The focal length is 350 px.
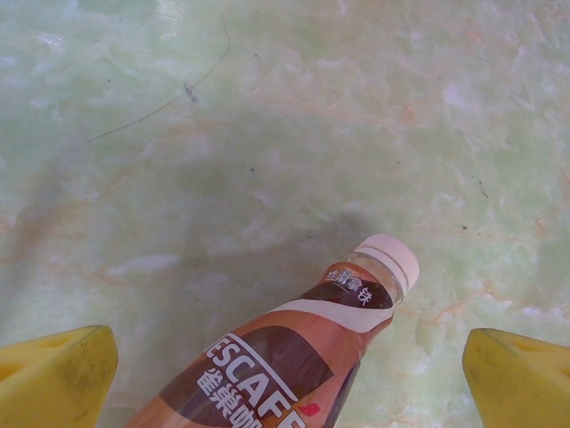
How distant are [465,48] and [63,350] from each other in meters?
0.28

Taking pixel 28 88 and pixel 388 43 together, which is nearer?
pixel 28 88

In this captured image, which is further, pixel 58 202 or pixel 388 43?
pixel 388 43

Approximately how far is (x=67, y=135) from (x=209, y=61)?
0.261 ft

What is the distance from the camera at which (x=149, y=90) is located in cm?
17.3

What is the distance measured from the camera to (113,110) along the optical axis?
0.547 feet

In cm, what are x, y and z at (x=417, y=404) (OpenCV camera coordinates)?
(7.2, 10.3, 18.8)

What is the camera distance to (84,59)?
16.6 centimetres

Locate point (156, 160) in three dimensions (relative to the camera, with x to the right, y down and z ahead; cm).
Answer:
(-6.2, -2.5, 16.9)

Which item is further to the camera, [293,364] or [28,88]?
[28,88]

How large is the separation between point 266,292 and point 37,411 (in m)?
0.11

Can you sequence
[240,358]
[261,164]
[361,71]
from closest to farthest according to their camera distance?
1. [240,358]
2. [261,164]
3. [361,71]

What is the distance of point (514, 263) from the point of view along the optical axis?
22.5cm

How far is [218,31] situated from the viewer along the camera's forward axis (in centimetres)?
19.0

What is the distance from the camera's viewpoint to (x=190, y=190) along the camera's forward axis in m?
0.17

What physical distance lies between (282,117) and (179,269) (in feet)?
0.32

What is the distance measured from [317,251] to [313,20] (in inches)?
5.47

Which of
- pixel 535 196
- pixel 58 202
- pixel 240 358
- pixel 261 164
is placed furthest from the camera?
pixel 535 196

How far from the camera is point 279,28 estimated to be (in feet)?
0.66

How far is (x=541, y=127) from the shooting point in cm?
25.6

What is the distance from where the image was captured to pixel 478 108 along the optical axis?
9.43 inches

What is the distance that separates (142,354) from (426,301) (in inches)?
5.99

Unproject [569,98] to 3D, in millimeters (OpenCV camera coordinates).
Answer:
(222, -90, 271)
